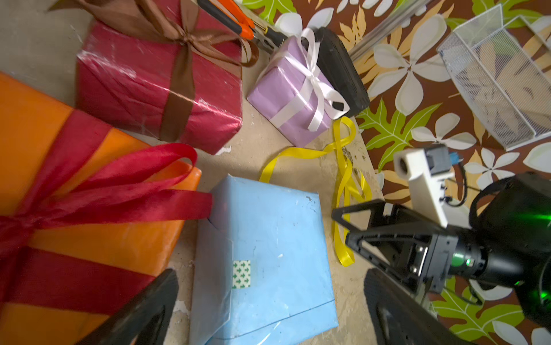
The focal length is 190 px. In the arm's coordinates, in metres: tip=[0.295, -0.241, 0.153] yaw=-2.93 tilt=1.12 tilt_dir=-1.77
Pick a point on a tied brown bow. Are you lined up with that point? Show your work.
Tied brown bow: pixel (135, 17)
Spot straight below the gripper: (218, 281)
Gap right in the picture: about -0.104 m
Gap up in the picture: about 0.178 m
Picture right, in the arm's axes = (cos(yaw), sin(yaw)) = (cos(-2.93), sin(-2.93)) = (-0.978, -0.210)
Picture up, in the arm's axes = (-sin(yaw), cos(yaw)) = (0.210, -0.978)
Move = gap right * picture right + gap up * picture up = -0.104 * (-0.978, -0.210) + 0.178 * (0.210, -0.978) = (0.139, -0.152) m
Goal = tip + move = (0.295, -0.241) + (0.139, -0.152) = (0.434, -0.393) m
Distance to move = sqrt(0.139^2 + (-0.152)^2) = 0.206 m
Lined up (within 0.02 m)? 0.206 >= 0.02, so no
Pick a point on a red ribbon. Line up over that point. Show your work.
Red ribbon: pixel (127, 203)
Spot straight below the gripper: (218, 281)
Gap right in the picture: about -0.067 m
Gap up in the picture: about 0.037 m
Picture right, in the arm's axes = (cos(yaw), sin(yaw)) = (cos(-2.93), sin(-2.93)) = (-0.978, -0.210)
Picture up, in the arm's axes = (-sin(yaw), cos(yaw)) = (0.210, -0.978)
Move = gap right * picture right + gap up * picture up = -0.067 * (-0.978, -0.210) + 0.037 * (0.210, -0.978) = (0.073, -0.022) m
Goal = tip + move = (0.295, -0.241) + (0.073, -0.022) = (0.368, -0.263) m
Distance to move = sqrt(0.073^2 + (-0.022)^2) = 0.076 m
Already lined up (within 0.02 m)? 0.076 >= 0.02, so no
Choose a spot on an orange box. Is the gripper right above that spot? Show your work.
Orange box: pixel (135, 247)
Spot straight below the gripper: (218, 281)
Gap right in the picture: about -0.056 m
Gap up in the picture: about 0.016 m
Picture right, in the arm's axes = (cos(yaw), sin(yaw)) = (cos(-2.93), sin(-2.93)) = (-0.978, -0.210)
Picture up, in the arm's axes = (-sin(yaw), cos(yaw)) = (0.210, -0.978)
Move = gap right * picture right + gap up * picture up = -0.056 * (-0.978, -0.210) + 0.016 * (0.210, -0.978) = (0.058, -0.004) m
Goal = tip + move = (0.295, -0.241) + (0.058, -0.004) = (0.353, -0.245) m
Distance to move = sqrt(0.058^2 + (-0.004)^2) = 0.058 m
Lined up (within 0.02 m)? 0.058 >= 0.02, so no
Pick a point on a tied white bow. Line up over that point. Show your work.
Tied white bow: pixel (326, 94)
Spot straight below the gripper: (218, 281)
Gap right in the picture: about 0.153 m
Gap up in the picture: about 0.272 m
Picture right, in the arm's axes = (cos(yaw), sin(yaw)) = (cos(-2.93), sin(-2.93)) = (-0.978, -0.210)
Picture up, in the arm's axes = (-sin(yaw), cos(yaw)) = (0.210, -0.978)
Move = gap right * picture right + gap up * picture up = 0.153 * (-0.978, -0.210) + 0.272 * (0.210, -0.978) = (-0.093, -0.298) m
Goal = tip + move = (0.295, -0.241) + (-0.093, -0.298) = (0.202, -0.539) m
Distance to move = sqrt((-0.093)^2 + (-0.298)^2) = 0.312 m
Already lined up (within 0.02 m)? 0.312 >= 0.02, so no
